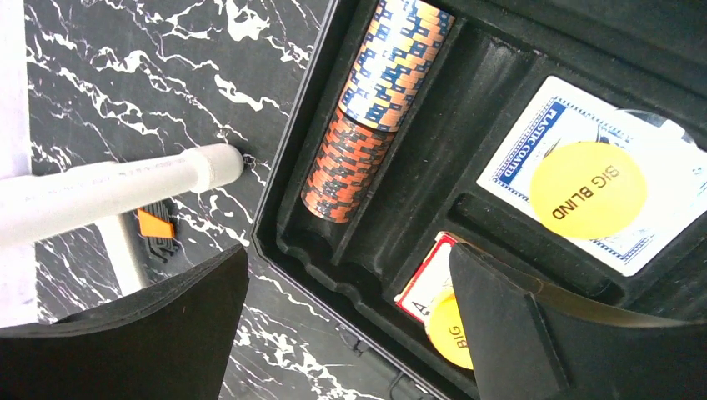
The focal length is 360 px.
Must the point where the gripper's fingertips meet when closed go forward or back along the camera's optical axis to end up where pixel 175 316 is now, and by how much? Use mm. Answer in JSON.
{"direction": "back", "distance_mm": 61}

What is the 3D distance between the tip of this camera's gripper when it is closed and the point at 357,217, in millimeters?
96

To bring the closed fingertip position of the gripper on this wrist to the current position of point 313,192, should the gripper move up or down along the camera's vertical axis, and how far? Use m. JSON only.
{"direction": "up", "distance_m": 0.026}

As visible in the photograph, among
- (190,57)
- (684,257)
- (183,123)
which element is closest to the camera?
(684,257)

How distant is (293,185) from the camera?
0.820 feet

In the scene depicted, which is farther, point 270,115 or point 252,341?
point 252,341

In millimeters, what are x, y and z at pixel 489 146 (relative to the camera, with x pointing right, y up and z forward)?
(73, 31, 195)

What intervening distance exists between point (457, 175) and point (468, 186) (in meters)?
0.011

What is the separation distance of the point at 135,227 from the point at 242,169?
0.659 ft

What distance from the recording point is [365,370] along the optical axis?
12.65 inches

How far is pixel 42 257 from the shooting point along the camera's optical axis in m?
0.551

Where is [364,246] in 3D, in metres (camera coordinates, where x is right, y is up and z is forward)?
(0.008, -0.031, 0.268)

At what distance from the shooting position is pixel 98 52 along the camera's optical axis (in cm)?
35.5

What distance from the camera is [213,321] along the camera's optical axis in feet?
0.361

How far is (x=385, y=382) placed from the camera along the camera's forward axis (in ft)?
1.033

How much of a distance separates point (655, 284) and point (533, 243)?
6.1 cm

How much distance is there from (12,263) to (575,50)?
74.3 centimetres

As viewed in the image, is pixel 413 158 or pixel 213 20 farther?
pixel 213 20

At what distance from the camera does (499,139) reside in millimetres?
192

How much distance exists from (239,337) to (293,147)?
0.254m

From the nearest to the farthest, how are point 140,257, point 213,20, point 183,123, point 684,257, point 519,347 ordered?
point 519,347
point 684,257
point 213,20
point 183,123
point 140,257

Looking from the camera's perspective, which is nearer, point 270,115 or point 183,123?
point 270,115

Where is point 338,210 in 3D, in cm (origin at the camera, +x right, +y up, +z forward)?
(-1.0, -0.4, 23.2)

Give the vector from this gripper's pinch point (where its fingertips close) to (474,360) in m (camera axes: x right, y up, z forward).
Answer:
(0.042, -0.033, -0.029)

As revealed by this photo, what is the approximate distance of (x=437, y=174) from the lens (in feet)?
0.751

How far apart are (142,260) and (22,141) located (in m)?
0.232

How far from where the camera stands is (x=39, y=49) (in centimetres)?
39.7
